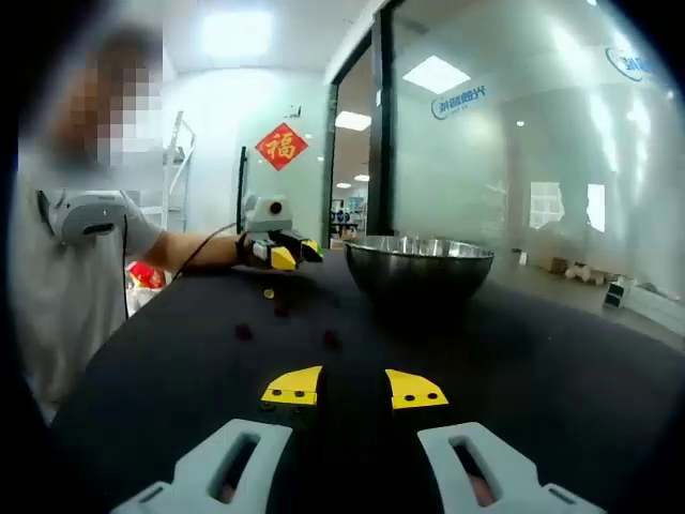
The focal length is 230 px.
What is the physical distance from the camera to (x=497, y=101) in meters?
0.402

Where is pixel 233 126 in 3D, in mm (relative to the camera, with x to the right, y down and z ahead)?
(-1070, -1215, 1542)

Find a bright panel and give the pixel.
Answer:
(233, 32)

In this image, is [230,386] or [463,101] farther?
[463,101]

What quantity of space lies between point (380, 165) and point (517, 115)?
63.8 centimetres

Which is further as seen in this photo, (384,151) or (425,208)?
(384,151)

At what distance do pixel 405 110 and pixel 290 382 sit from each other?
1.018m

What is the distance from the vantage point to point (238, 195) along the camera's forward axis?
5.388 feet

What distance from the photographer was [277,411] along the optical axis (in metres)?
0.063

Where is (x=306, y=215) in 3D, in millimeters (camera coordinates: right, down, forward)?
(-393, -395, 1834)

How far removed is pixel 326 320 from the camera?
0.251m

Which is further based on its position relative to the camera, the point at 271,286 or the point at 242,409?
the point at 271,286

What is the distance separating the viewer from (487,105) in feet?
1.431

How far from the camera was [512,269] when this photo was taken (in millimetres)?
461

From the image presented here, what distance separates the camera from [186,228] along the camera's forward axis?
5.300 feet

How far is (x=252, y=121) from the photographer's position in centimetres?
157.2

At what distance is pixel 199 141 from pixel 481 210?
2222 mm

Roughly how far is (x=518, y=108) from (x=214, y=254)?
80.2 cm
